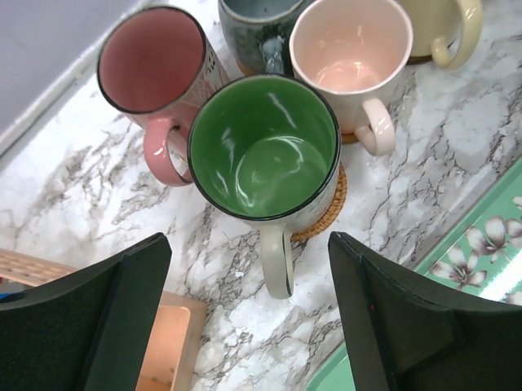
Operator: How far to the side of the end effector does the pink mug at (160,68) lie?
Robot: 3.0 inches left.
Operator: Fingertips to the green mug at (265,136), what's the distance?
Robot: 6.5 inches.
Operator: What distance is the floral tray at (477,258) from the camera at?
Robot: 10.7 inches.
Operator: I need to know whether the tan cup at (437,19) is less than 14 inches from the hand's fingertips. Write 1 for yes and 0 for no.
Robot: 1
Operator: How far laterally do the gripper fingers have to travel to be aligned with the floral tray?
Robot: 7.5 inches right.
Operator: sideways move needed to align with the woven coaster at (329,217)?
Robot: 2.7 inches right.
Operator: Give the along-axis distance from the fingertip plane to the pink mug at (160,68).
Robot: 6.6 inches.
